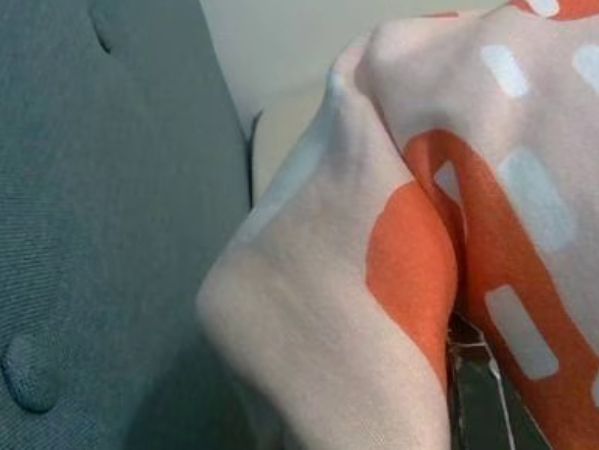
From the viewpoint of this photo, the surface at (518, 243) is 0.091 m away.
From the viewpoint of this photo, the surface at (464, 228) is 0.097 m away.
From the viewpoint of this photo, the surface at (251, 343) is 0.084 m away.
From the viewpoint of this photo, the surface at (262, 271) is 0.095 m away.
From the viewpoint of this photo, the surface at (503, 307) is 0.090 m away.
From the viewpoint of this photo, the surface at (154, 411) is 0.305 m away.
